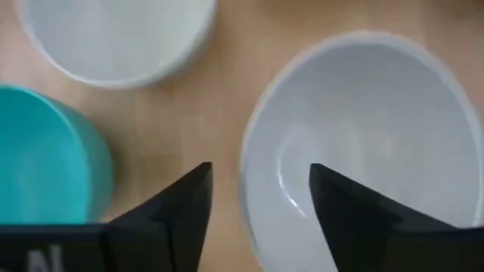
Tell me whether the teal bowl @ (56, 168) or the white round smooth bowl @ (118, 42) is closer to the end effector's fingertips. Reply in plain English.
Comparing distances from the fingertips to the teal bowl @ (56, 168) and to the white round smooth bowl @ (118, 42), the shorter one belongs to the white round smooth bowl.
